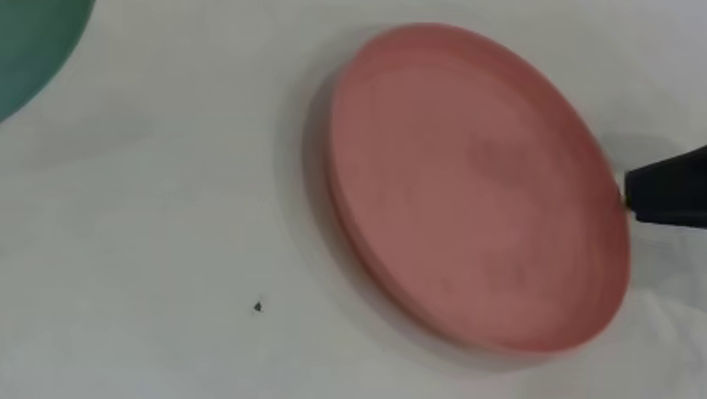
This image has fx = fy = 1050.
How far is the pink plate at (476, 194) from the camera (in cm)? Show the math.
Actual size ≈ 13.6 cm
Edge pixels: (393, 29), (553, 351)
Apparent size = √((553 - 393)² + (351 - 29)²) = 360 px
Distance from the camera = focal length × actual size / apparent size = 1050 × 13.6 / 360 = 39.7 cm
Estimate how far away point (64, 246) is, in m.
0.319
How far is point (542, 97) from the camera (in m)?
0.445
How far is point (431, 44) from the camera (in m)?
0.419
